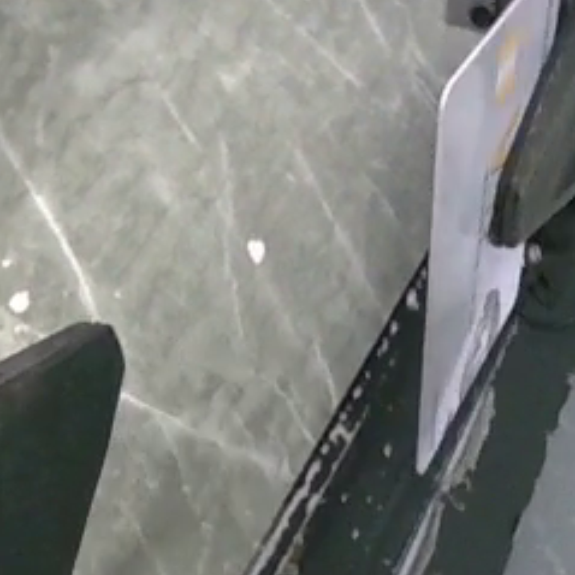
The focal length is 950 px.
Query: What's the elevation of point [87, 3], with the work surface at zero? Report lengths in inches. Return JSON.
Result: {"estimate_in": 0.0}
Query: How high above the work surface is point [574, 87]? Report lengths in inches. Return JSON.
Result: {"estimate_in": 9.9}
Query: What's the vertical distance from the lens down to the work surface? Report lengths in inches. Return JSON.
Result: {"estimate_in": 13.6}
